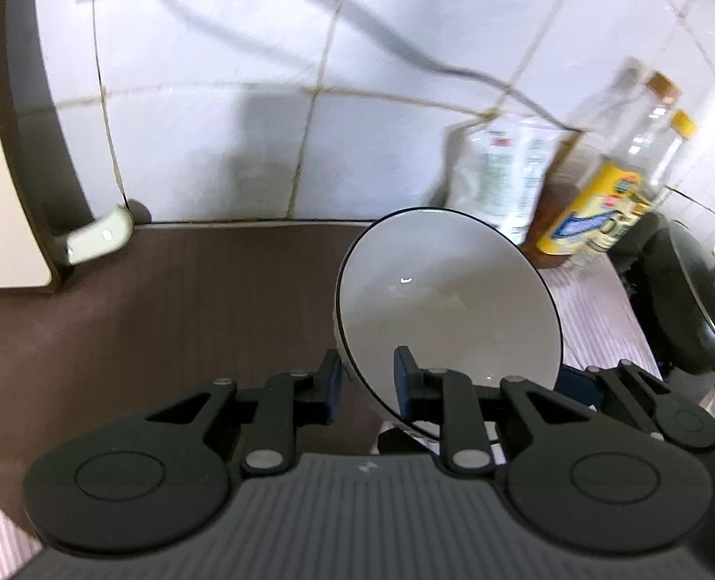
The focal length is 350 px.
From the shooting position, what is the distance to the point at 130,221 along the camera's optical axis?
0.237m

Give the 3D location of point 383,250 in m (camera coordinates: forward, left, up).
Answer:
(0.179, -0.013, 0.020)

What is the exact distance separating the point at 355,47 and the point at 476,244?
0.492 ft

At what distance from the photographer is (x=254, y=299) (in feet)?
0.882

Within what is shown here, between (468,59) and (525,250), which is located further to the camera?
(525,250)

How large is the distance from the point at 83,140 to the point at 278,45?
164 millimetres

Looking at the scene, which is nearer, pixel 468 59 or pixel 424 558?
pixel 424 558

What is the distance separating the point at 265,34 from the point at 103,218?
0.606 feet

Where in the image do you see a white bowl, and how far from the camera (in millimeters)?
(449, 309), 193 millimeters

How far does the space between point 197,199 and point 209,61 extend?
0.129 m

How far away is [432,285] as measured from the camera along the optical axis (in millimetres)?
195

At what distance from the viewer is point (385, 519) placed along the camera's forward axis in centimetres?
4.7

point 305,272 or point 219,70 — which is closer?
point 219,70

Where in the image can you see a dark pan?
(693, 295)

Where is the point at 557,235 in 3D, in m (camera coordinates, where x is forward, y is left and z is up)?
(0.328, -0.210, 0.056)

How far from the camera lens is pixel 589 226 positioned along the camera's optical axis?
0.319 meters

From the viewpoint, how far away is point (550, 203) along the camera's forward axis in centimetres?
32.6

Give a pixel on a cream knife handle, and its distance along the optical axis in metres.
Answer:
(97,238), 0.222 metres

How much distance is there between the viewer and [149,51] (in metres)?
0.155

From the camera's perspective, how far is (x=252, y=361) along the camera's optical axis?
0.243m

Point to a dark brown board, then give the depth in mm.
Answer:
(163, 314), 239 mm
